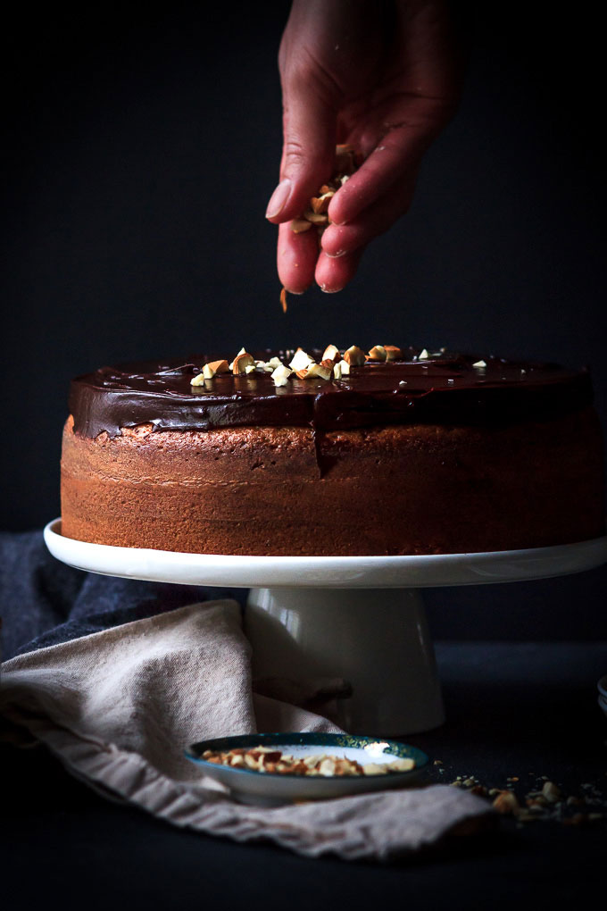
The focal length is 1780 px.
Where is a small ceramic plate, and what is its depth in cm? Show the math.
Pixel: (306, 784)
Endpoints: (189, 759), (426, 764)
Size in pixels = √((426 - 189)² + (764 - 759)²) = 237 px
Physical size ≈ 10.0 cm
Distance from the camera = focal length × physical size / size in pixels = 1780 × 10.0 / 237 = 75.1 cm
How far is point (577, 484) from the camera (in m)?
0.87
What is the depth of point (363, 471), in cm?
82.9
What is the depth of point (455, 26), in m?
1.03
